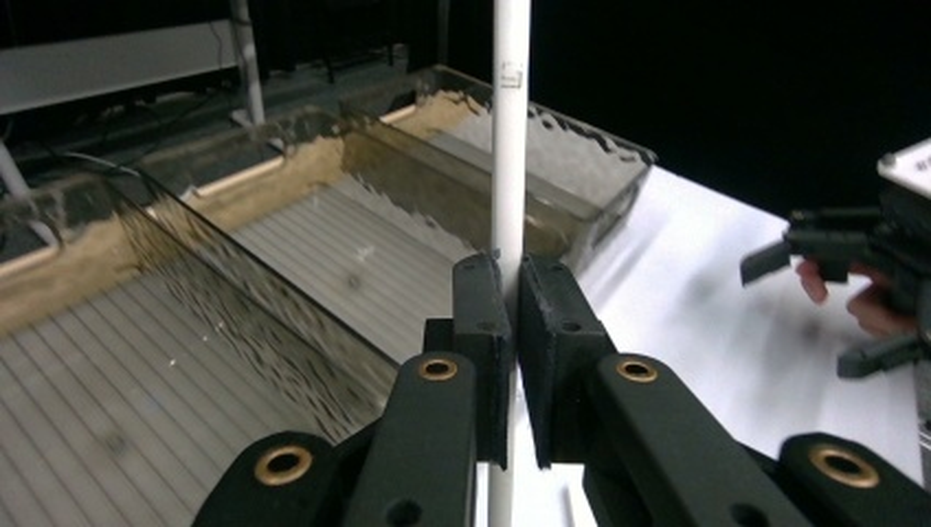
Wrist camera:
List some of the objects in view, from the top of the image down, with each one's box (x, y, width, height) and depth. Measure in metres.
- clear plastic bin: [340, 66, 314, 204], 0.493 m
- clear plastic bin: [138, 108, 338, 254], 0.442 m
- clear plastic bin: [0, 176, 395, 349], 0.294 m

